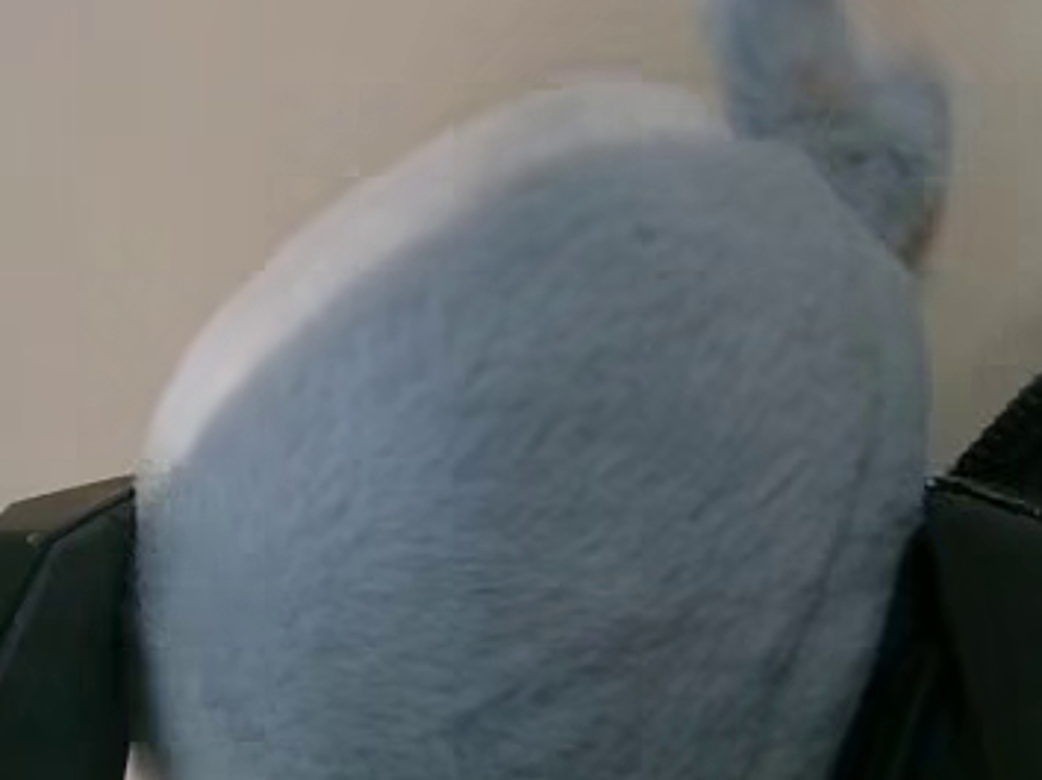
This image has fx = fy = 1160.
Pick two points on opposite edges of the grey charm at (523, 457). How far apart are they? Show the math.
Real span ≈ 6.2 cm
Endpoints: (159, 404), (913, 515)
Span in the image = √((913 − 159)² + (515 − 404)²) = 762 px
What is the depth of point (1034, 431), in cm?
10.8
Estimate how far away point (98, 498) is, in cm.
9.1
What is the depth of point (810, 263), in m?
0.090
